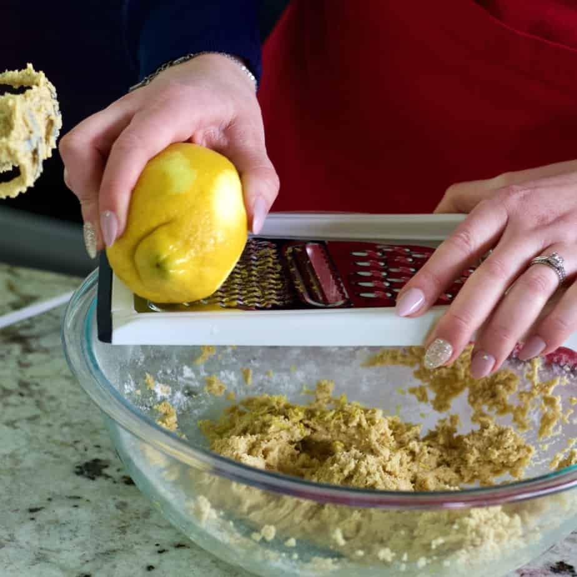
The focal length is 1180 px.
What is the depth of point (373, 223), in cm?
61.7
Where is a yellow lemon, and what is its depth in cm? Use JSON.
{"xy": [182, 226], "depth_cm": 51.9}
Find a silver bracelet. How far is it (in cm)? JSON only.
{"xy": [188, 58], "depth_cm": 67.0}
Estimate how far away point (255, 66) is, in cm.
70.6
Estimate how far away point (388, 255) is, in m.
0.600
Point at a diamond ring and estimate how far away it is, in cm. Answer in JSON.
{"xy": [552, 264], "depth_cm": 57.0}
